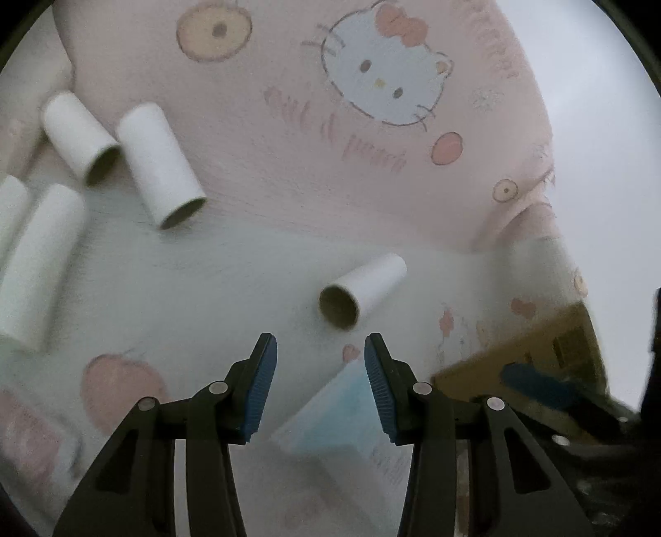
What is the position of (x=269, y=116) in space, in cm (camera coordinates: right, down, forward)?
(-5.7, -15.6, 21.3)

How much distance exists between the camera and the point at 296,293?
20.7cm

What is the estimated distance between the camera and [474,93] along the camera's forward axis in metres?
0.252

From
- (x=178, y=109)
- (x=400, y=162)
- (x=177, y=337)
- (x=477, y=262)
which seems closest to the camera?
(x=177, y=337)

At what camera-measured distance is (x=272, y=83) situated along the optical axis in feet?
0.632

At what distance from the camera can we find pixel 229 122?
19.5cm

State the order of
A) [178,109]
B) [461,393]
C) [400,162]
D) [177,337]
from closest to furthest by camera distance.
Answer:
[177,337] → [178,109] → [461,393] → [400,162]

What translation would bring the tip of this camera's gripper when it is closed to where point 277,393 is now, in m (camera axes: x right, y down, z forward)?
(-0.033, 0.046, 0.025)

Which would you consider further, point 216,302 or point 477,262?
point 477,262

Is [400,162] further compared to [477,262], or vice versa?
[477,262]

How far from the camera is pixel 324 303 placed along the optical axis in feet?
0.722

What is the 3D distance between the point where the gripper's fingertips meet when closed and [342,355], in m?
0.079

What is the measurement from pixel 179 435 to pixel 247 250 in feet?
0.512

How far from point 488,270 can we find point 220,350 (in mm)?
528

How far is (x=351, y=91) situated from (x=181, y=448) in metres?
0.343

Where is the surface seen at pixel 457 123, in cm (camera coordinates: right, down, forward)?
(19.2, -22.0, 28.9)

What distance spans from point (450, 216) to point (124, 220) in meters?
0.458

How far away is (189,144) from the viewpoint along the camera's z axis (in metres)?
0.180

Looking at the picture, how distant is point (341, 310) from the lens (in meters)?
0.227

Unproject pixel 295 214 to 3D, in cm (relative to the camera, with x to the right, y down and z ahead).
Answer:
(-3.1, -6.0, 25.1)

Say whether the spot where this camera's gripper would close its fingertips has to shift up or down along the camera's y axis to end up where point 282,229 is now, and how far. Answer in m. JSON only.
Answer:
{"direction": "up", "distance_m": 0.076}

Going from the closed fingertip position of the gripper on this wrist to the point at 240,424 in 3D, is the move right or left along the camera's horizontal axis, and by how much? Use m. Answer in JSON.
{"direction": "left", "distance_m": 0.026}

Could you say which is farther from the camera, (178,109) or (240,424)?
(178,109)

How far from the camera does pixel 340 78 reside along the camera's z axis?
0.211 m

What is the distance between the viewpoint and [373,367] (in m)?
0.104

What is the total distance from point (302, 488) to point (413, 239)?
0.351m

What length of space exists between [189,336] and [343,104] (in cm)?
26.7
